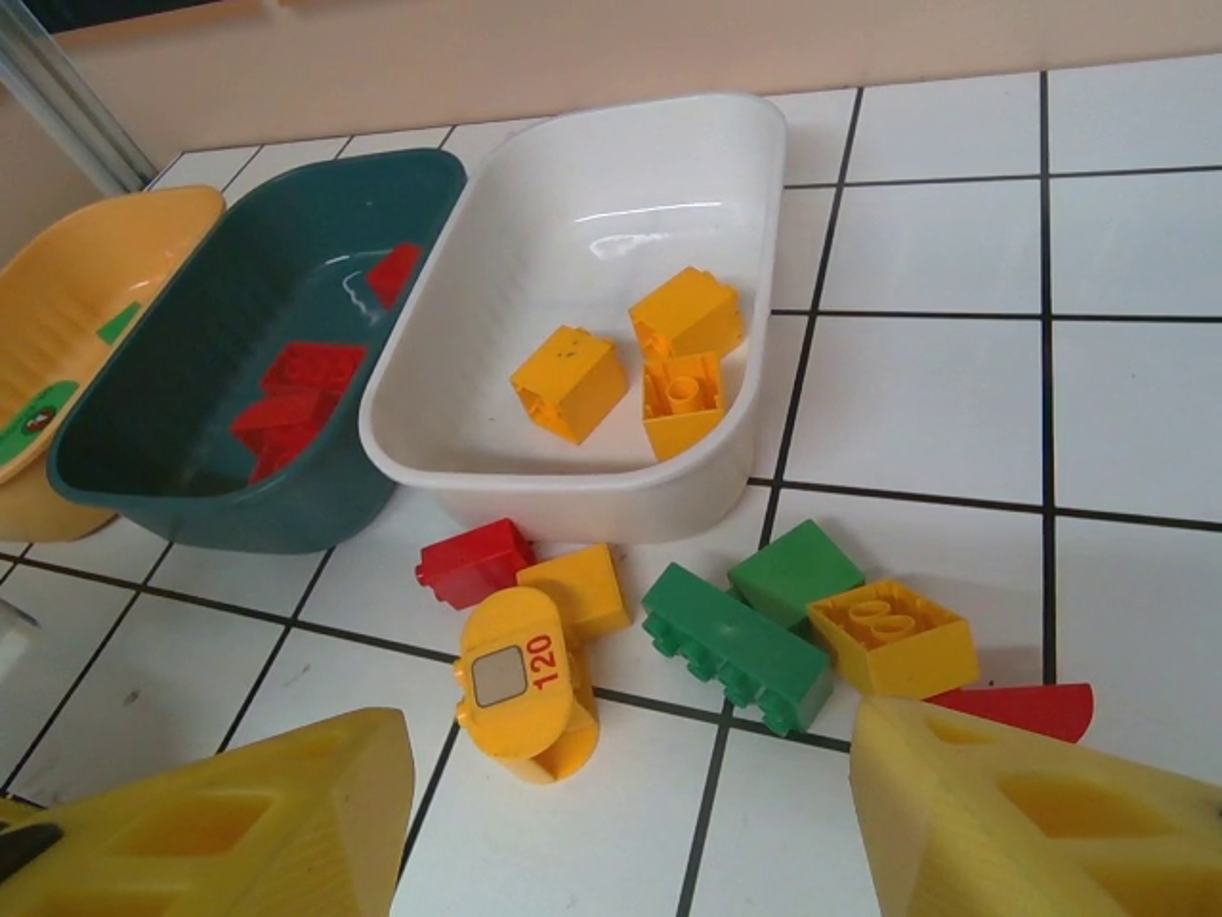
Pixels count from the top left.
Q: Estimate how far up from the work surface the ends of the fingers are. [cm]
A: 17 cm
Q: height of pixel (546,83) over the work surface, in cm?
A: 2 cm
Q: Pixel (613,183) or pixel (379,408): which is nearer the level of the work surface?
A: pixel (613,183)
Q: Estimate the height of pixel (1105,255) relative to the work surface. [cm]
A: 0 cm
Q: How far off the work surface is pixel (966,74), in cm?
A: 0 cm
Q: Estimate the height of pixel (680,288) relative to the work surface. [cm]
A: 3 cm
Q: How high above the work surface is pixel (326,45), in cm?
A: 7 cm
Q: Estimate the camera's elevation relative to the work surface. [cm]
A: 26 cm
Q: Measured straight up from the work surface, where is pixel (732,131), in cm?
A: 5 cm
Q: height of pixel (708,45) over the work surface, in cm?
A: 3 cm
